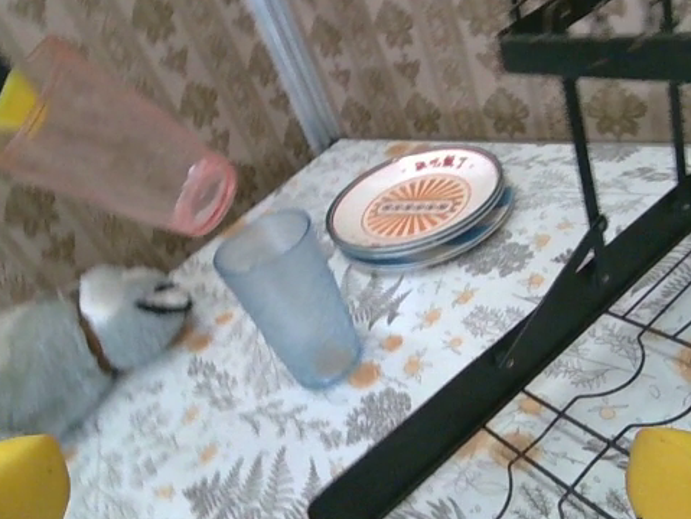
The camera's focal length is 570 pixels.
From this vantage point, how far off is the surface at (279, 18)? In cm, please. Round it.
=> 88
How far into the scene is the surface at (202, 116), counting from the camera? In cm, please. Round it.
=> 85
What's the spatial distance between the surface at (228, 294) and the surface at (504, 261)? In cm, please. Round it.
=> 32
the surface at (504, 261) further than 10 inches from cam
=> Yep.
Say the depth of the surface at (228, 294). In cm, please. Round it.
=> 67
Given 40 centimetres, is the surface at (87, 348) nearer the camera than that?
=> Nope.
